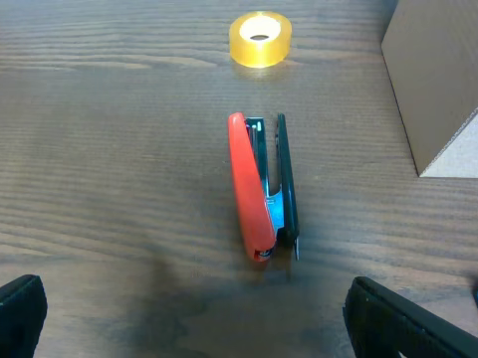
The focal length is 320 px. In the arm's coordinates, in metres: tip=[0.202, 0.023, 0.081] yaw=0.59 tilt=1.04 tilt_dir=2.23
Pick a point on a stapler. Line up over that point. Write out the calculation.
Stapler: pixel (268, 220)
Going straight down, the gripper lands at: (210, 336)
Gap right in the image ≈ 0.035 m
Gap up in the image ≈ 0.055 m
Image right, in the arm's axes = (cos(yaw), sin(yaw)) = (cos(0.59), sin(0.59)) = (0.831, 0.556)
Image up, in the arm's axes = (-sin(yaw), cos(yaw)) = (-0.556, 0.831)
Move = gap right * image right + gap up * image up = 0.035 * (0.831, 0.556) + 0.055 * (-0.556, 0.831) = (-0.001, 0.065) m
New position = tip + move = (0.202, 0.023) + (-0.001, 0.065) = (0.201, 0.088) m
Length of the move = sqrt((-0.001)^2 + 0.065^2) = 0.065 m
Lined up already (within 0.02 m)? 0.065 >= 0.02, so no
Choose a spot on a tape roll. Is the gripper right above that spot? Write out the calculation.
Tape roll: pixel (262, 29)
Going straight down, the gripper lands at: (210, 336)
Gap right in the image ≈ 0.051 m
Gap up in the image ≈ 0.236 m
Image right, in the arm's axes = (cos(yaw), sin(yaw)) = (cos(0.59), sin(0.59)) = (0.831, 0.556)
Image up, in the arm's axes = (-sin(yaw), cos(yaw)) = (-0.556, 0.831)
Move = gap right * image right + gap up * image up = 0.051 * (0.831, 0.556) + 0.236 * (-0.556, 0.831) = (-0.089, 0.224) m
New position = tip + move = (0.202, 0.023) + (-0.089, 0.224) = (0.113, 0.247) m
Length of the move = sqrt((-0.089)^2 + 0.224^2) = 0.241 m
Lined up (within 0.02 m)? 0.241 >= 0.02, so no
